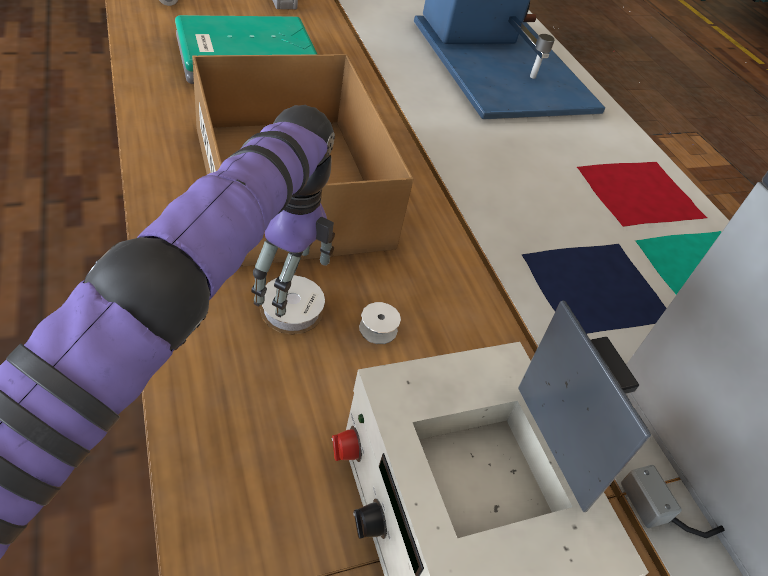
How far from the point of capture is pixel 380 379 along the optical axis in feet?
2.516

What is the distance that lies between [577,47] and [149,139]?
3.284 metres

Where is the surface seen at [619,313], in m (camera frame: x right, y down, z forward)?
(0.416, 0.045, 1.149)

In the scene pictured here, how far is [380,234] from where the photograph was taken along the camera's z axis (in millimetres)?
1129

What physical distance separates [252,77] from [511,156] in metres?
0.575

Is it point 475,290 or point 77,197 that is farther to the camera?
point 77,197

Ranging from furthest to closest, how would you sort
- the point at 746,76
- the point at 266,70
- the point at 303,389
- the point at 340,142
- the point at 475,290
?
the point at 746,76, the point at 340,142, the point at 266,70, the point at 475,290, the point at 303,389

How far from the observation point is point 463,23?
166.6 centimetres

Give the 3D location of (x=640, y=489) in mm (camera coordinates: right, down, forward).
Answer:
(345, 271, 875)

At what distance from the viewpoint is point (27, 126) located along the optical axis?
2.586m

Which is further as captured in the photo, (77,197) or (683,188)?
(77,197)

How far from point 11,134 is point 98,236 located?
0.693 metres

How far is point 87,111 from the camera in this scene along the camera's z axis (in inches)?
106.86

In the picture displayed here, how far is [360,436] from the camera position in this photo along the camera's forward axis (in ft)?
2.621

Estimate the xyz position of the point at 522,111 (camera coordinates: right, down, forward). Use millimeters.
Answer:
(326, -415, 1533)

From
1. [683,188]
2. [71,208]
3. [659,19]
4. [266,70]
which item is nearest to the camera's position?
[266,70]

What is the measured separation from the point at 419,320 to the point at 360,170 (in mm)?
385

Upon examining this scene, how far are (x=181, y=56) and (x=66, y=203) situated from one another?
1.120m

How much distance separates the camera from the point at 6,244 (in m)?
2.157

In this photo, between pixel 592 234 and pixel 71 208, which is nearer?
pixel 592 234

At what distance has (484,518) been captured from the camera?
718 millimetres

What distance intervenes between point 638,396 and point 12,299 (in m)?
1.845

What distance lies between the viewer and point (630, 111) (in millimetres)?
3457
